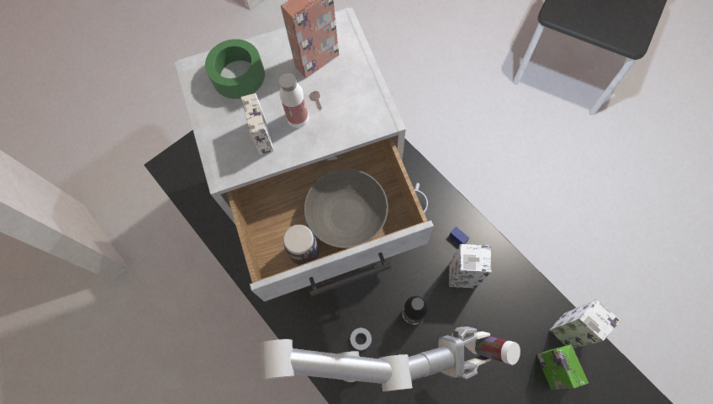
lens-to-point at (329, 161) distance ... 1.1 m
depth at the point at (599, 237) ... 2.2 m
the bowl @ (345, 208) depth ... 1.1 m
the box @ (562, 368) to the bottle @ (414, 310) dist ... 0.4 m
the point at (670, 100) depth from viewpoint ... 2.5 m
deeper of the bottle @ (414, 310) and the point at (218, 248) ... The point at (218, 248)
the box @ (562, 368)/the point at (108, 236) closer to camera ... The box @ (562, 368)
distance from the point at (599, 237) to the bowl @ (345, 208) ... 1.6 m
